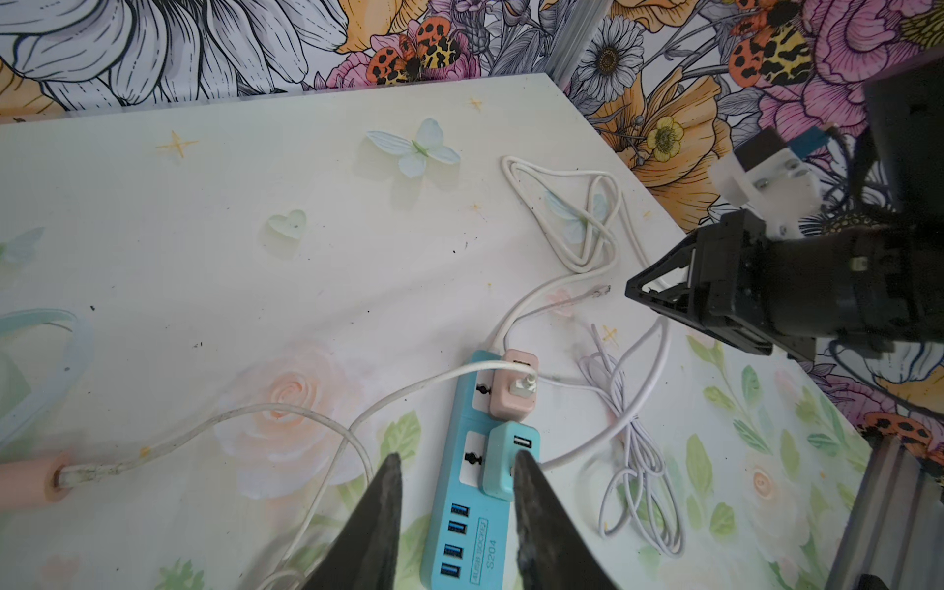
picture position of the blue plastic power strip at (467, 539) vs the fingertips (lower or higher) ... lower
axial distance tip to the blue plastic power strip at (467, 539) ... 0.06 m
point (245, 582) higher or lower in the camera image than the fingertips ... lower
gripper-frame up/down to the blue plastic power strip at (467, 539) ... down by 0.16 m
